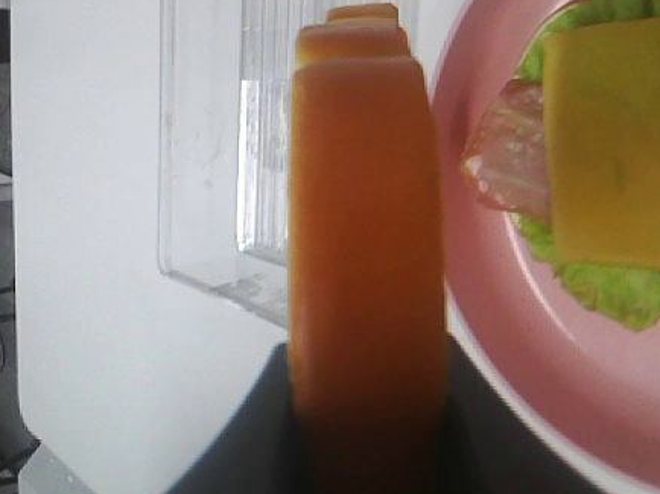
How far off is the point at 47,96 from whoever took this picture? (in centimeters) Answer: roughly 64.8 centimeters
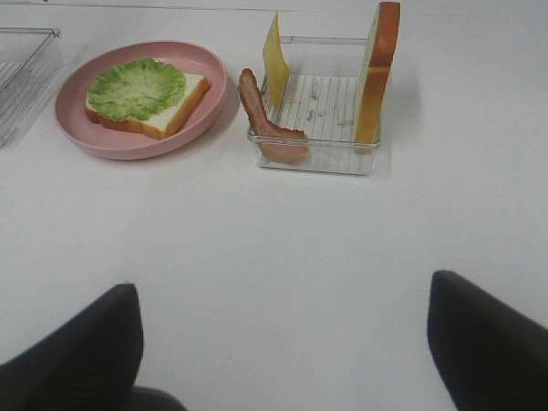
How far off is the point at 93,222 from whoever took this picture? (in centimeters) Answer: roughly 45.7 centimeters
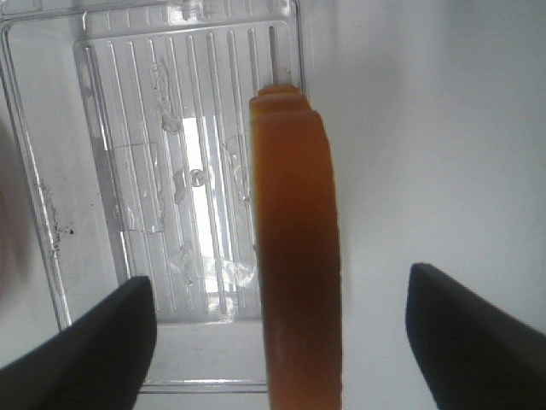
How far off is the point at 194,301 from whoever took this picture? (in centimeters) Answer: roughly 26.4 centimeters
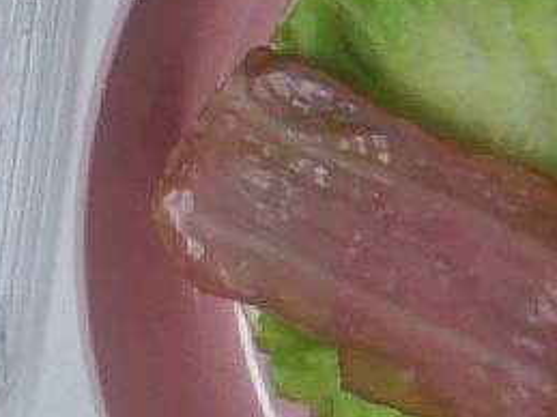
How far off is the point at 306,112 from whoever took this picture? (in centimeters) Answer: roughly 19.8 centimeters
